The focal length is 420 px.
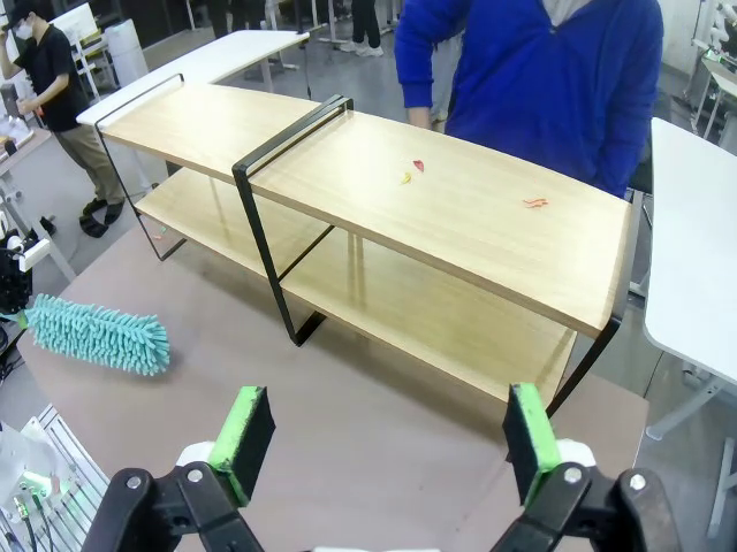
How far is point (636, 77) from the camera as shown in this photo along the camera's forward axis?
0.548 meters

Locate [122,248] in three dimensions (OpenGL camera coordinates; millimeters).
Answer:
(-700, 99, -1016)

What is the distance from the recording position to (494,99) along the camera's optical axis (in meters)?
0.702

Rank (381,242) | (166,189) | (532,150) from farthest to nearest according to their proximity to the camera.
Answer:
(166,189) > (532,150) > (381,242)

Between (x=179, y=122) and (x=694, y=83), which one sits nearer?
(x=179, y=122)

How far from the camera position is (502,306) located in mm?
578

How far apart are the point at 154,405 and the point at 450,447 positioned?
0.538 metres

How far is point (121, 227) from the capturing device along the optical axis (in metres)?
2.235

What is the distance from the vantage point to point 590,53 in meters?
0.551

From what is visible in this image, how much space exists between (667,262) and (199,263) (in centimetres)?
114.5

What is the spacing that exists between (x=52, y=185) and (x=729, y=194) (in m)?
4.402

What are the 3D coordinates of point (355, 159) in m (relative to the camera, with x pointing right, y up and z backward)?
(-0.023, 0.151, -0.488)

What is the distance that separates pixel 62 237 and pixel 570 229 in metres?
2.948

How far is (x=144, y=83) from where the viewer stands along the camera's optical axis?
1.612m

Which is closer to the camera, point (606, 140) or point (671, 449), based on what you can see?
point (606, 140)

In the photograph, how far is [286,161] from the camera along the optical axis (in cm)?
49.4

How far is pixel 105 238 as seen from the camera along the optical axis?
217.6 cm

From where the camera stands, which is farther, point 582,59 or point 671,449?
point 671,449

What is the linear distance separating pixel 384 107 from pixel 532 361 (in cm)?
267.0

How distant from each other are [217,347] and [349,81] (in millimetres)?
3068

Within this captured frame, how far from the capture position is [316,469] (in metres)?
0.607

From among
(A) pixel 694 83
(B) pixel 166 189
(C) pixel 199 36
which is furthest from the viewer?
(C) pixel 199 36

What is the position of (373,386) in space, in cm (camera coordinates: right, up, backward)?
(-0.1, -17.7, -70.8)
